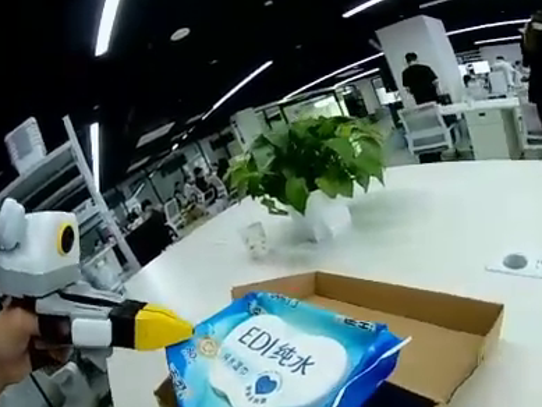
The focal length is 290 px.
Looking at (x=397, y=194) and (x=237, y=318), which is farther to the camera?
(x=397, y=194)

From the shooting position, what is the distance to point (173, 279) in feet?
3.37

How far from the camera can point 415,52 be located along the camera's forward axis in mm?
4467

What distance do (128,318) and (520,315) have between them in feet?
1.33

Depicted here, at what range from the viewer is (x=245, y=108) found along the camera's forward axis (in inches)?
249.43

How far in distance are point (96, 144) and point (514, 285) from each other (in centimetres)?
516.4

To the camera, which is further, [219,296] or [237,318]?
[219,296]

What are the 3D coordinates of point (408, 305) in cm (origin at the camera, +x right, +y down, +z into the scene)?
(16.9, 12.2, 31.6)

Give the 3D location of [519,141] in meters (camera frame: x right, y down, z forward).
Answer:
(2.548, -0.880, 2.315)

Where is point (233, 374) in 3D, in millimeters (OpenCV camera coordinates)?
(-27, 105, 162)

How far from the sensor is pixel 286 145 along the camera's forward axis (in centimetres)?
59.2

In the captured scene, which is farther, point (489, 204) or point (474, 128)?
point (474, 128)

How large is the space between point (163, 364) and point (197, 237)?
3.325ft

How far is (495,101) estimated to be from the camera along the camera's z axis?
2.53 meters

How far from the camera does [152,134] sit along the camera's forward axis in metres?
5.58

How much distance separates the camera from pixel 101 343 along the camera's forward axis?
0.17 m

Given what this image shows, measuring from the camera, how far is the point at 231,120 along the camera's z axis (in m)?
6.34

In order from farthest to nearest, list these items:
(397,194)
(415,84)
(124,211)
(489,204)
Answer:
(124,211) → (415,84) → (397,194) → (489,204)

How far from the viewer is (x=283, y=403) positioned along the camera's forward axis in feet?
0.42

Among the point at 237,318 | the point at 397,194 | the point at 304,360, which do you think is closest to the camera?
the point at 304,360

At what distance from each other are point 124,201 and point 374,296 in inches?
249.41

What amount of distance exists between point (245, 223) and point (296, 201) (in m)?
0.72

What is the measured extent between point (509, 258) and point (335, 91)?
244.75 inches
